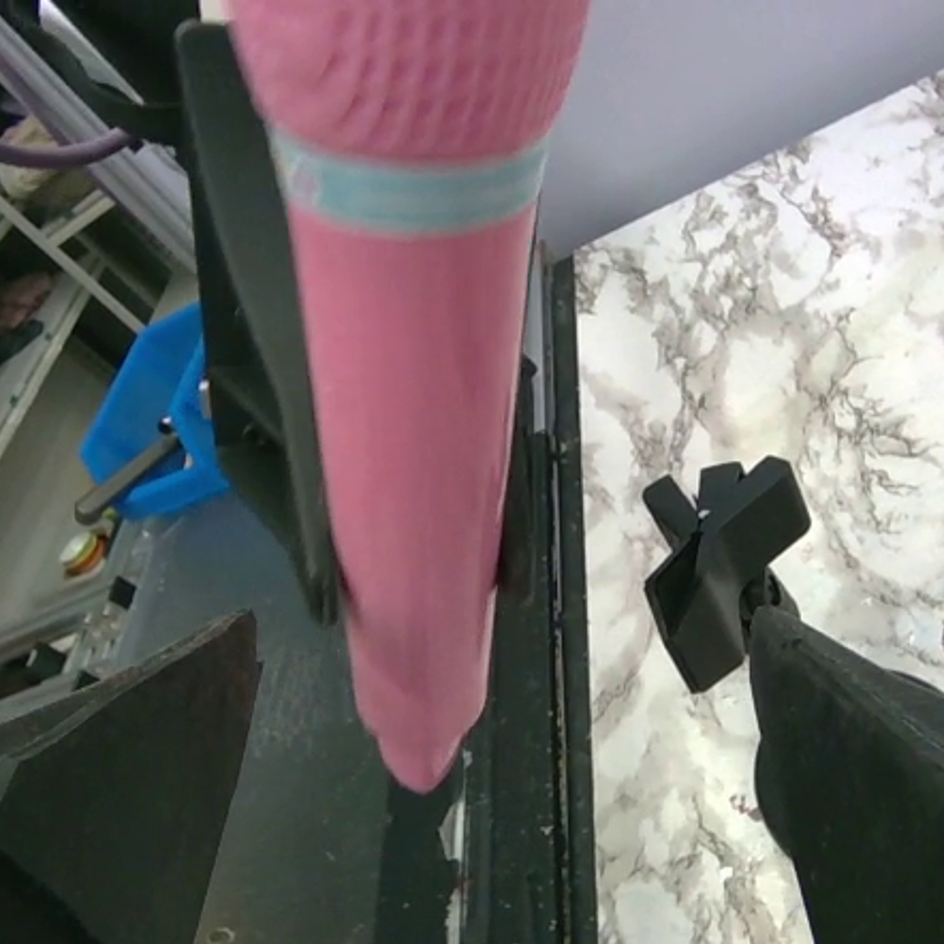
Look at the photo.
The distance from the fingertips to the pink microphone at 411,112 is 0.088 m.
